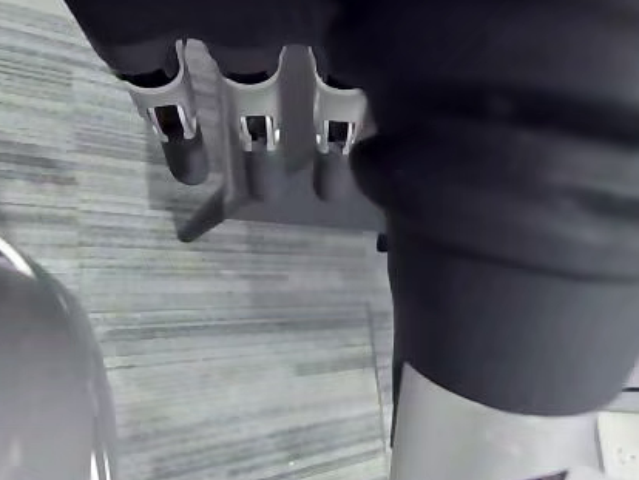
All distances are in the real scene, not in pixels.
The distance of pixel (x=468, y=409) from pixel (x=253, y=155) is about 12.3 cm.
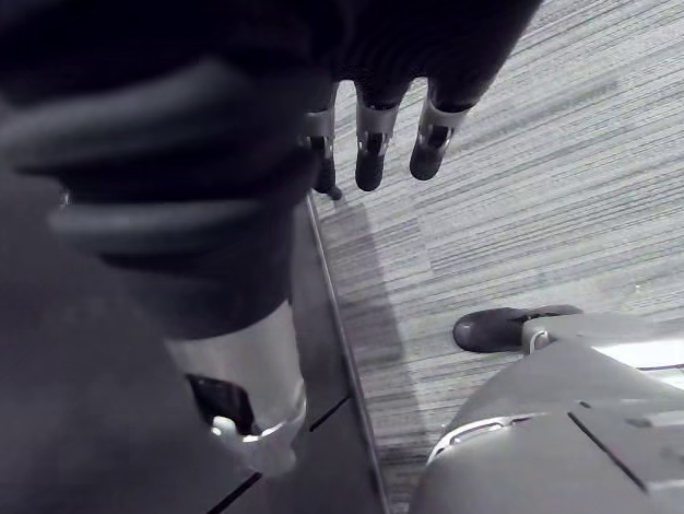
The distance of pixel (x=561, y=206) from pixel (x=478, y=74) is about 54.9 cm.
